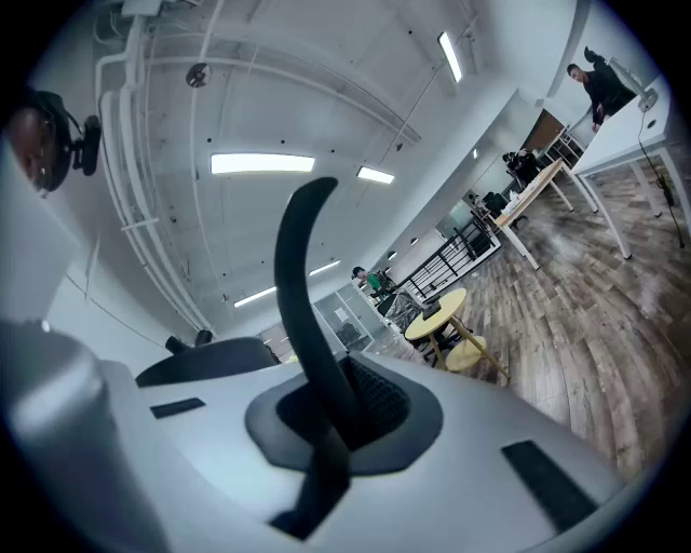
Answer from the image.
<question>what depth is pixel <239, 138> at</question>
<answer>162 cm.</answer>
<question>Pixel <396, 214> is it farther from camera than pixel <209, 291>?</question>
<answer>Yes.</answer>
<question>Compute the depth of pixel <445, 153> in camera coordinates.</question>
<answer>316 cm.</answer>
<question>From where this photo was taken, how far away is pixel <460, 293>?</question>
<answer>110 cm.</answer>
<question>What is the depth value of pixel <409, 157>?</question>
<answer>374 cm.</answer>
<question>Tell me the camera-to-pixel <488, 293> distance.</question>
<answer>210 cm.</answer>
